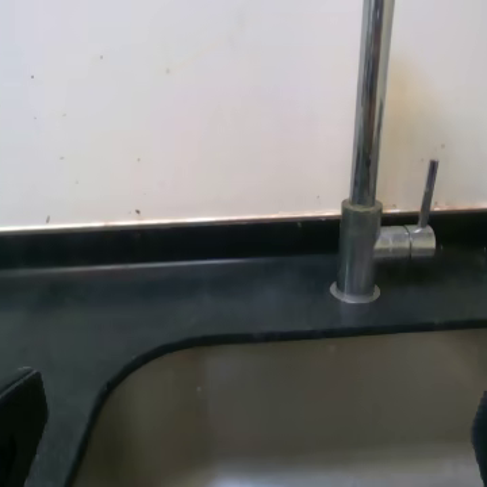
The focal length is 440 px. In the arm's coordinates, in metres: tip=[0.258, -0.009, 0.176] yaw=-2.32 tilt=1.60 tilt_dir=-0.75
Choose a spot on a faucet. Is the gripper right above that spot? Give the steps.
Faucet: at (365, 149)
Spot straight below the gripper: below the picture
Offset right in the picture ≈ 0.090 m
Offset up in the picture ≈ 0.341 m
Picture right, in the arm's axes = (cos(yaw), sin(yaw)) = (cos(-2.32), sin(-2.32)) = (-0.681, -0.732)
Picture up, in the arm's axes = (-sin(yaw), cos(yaw)) = (0.732, -0.681)
Move = offset right × picture right + offset up × picture up = 0.090 × (-0.681, -0.732) + 0.341 × (0.732, -0.681) = (0.188, -0.298) m
New position = tip + move = (0.258, -0.009) + (0.188, -0.298) = (0.446, -0.307) m
Length of the move = √(0.188² + (-0.298)²) = 0.352 m
Lined up (within 0.02 m)? 0.352 ≥ 0.02, so no
